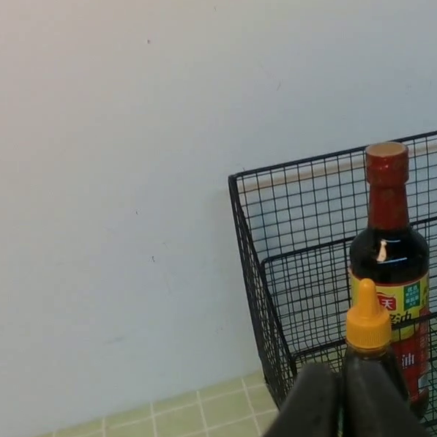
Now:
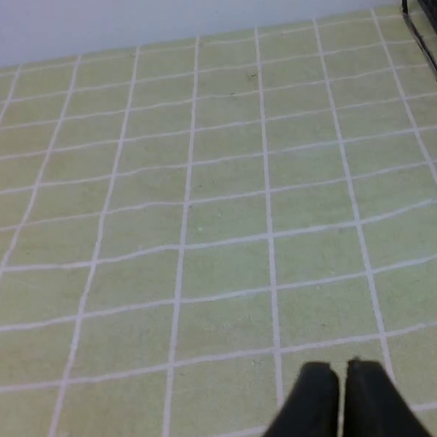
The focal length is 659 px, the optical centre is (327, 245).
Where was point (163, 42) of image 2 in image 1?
[74, 425]
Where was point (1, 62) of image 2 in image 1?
out of view
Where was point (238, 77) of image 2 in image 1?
out of view
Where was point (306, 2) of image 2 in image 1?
[190, 380]
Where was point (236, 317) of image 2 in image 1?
out of view
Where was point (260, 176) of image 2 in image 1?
out of view
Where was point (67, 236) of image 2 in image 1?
out of view
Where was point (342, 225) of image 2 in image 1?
out of view
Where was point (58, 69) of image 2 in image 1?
out of view
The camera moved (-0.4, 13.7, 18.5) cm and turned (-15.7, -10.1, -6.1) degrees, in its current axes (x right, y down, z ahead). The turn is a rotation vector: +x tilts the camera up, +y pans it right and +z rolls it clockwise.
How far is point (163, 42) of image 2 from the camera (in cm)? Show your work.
Same point in image 1: (74, 425)
Lens distortion: small
Without the rotation = (74, 425) rotated by (15.7, 10.1, 6.1) degrees = (199, 216)
Disparity in y = 216 - 42 = 174 px
Pixels from centre = 216 - 245 = -29 px
Depth = (focal length × move down - pixels from centre × move ahead) / disparity = (659 × 13.7 - (-29) × 18.5) / 174 = (9028.3 - (-536.5)) / 174 = 9564.8 / 174 = 55.0 cm
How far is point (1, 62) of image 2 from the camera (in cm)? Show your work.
Same point in image 1: out of view, so can't triangulate
Depth ≈ 54.5 cm
